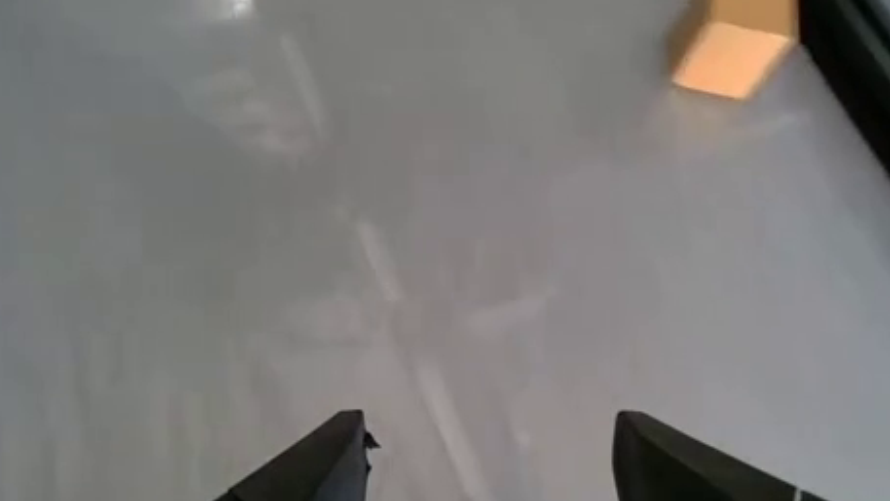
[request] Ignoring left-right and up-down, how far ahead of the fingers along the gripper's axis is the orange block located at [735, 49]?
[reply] 15.1 cm
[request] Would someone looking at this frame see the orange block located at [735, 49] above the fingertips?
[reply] Yes
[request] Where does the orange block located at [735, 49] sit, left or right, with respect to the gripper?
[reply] Right
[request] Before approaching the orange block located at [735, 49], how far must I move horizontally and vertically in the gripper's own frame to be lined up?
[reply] 10.1 cm to the right, 7.3 cm up
